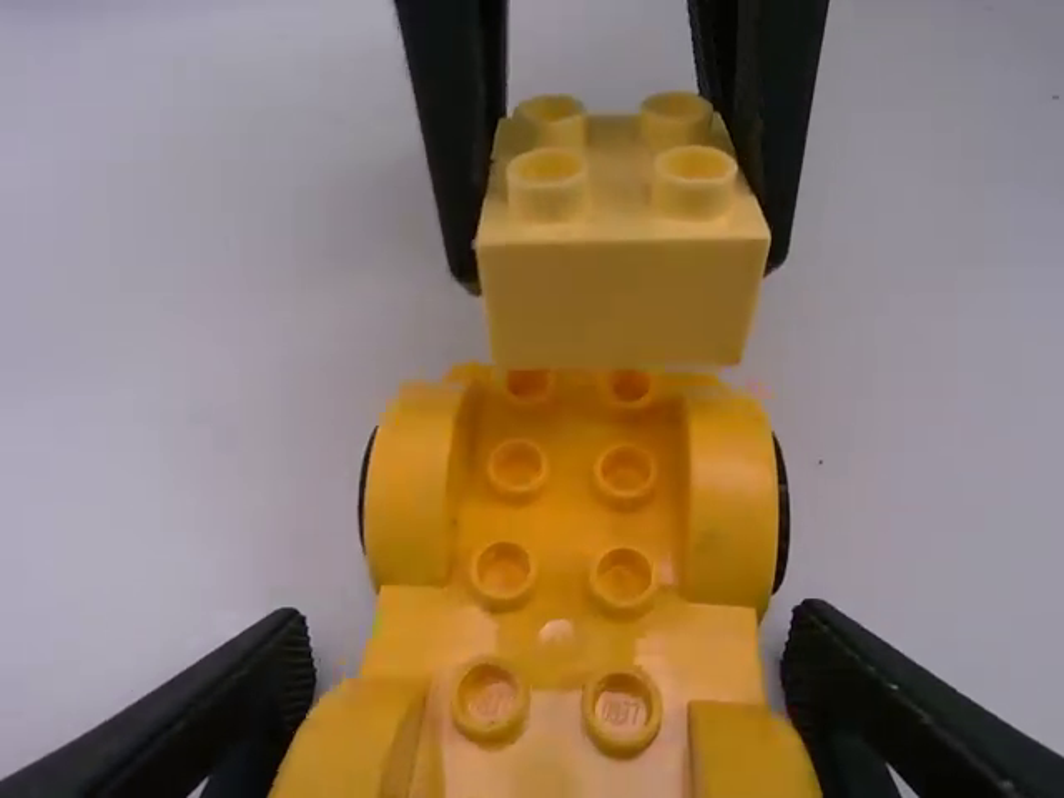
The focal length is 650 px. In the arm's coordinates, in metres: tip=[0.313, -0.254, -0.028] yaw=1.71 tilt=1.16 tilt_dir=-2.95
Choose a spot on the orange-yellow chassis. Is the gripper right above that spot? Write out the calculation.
Orange-yellow chassis: at (557, 615)
Spot straight below the gripper: (549, 640)
Offset right in the image ≈ 0.002 m
Offset up in the image ≈ -0.001 m
Image right, in the arm's axes = (cos(yaw), sin(yaw)) = (cos(1.71), sin(1.71)) = (-0.139, 0.990)
Image up, in the arm's axes = (-sin(yaw), cos(yaw)) = (-0.990, -0.139)
Move = offset right × image right + offset up × image up = 0.002 × (-0.139, 0.990) + (-0.001) × (-0.990, -0.139) = (0.001, 0.002) m
Goal = tip + move = (0.313, -0.254) + (0.001, 0.002) = (0.314, -0.252) m
Length of the move = √(0.001² + 0.002²) = 0.002 m
Lined up (within 0.02 m)? 0.002 < 0.02, so yes
